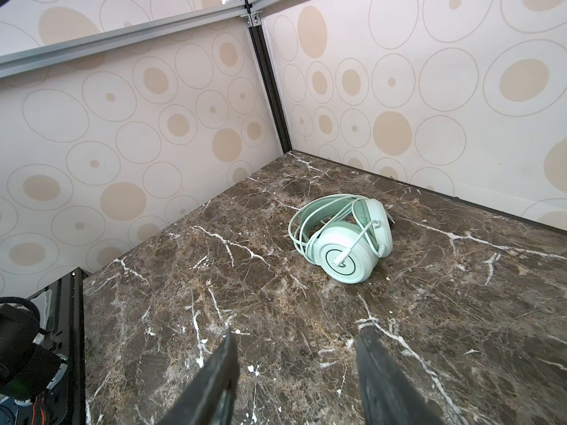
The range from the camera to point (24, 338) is 39 centimeters.
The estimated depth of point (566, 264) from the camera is 33 centimeters.
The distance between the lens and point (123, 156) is 66 centimeters.
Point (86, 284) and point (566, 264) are 95 centimeters apart.
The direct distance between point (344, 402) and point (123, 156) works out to 72 centimeters.
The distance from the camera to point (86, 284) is 62 centimeters.
